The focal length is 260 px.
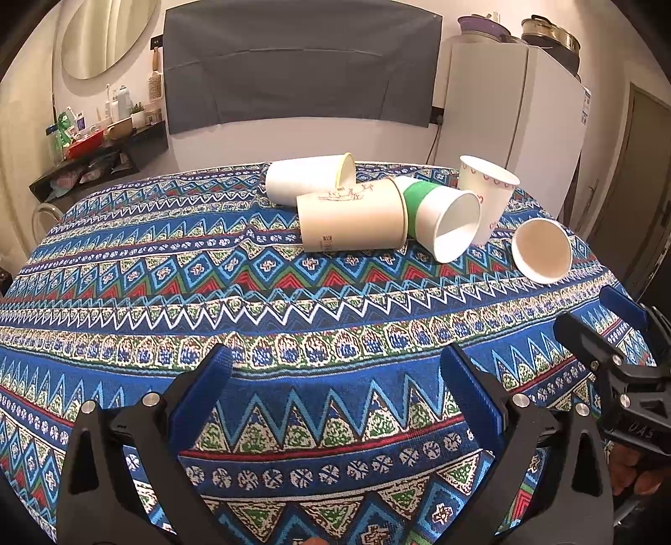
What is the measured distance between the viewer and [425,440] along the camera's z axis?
4.58 inches

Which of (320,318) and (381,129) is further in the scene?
(381,129)

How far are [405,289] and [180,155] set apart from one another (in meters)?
1.129

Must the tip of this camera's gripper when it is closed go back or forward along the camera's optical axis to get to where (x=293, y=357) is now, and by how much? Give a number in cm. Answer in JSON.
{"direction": "forward", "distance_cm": 2.4}

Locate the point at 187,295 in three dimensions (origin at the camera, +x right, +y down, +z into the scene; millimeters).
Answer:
(-118, 18, 183)

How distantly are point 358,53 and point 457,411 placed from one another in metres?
1.156

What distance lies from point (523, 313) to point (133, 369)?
1.058 ft

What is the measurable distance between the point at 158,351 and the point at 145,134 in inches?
37.19

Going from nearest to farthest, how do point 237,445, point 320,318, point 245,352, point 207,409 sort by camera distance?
point 207,409, point 237,445, point 245,352, point 320,318

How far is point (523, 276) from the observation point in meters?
0.236

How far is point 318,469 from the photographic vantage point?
0.103m

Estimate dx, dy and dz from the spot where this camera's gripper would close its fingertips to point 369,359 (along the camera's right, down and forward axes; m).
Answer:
(0.023, 0.020, 0.026)

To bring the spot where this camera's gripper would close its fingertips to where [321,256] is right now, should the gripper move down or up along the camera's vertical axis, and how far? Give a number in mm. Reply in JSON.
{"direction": "up", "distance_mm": 50}

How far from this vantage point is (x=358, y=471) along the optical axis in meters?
0.103

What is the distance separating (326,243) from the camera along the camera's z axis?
8.42 inches

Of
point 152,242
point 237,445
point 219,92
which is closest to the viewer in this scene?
point 237,445

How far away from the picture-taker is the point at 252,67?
728 millimetres

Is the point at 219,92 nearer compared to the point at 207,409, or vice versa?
the point at 207,409

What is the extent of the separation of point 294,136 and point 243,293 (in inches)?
38.39

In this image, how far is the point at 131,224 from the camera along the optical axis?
26.2 cm

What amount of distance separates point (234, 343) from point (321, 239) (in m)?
0.106

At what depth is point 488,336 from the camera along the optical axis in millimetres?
174

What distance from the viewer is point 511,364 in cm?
15.3

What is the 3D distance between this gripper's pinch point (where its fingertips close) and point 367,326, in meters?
0.052

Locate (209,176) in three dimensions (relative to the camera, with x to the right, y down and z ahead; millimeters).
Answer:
(-213, -166, 384)

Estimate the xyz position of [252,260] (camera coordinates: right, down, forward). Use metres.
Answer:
(-0.073, -0.012, 0.221)

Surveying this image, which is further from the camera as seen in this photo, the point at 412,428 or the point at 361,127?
the point at 361,127
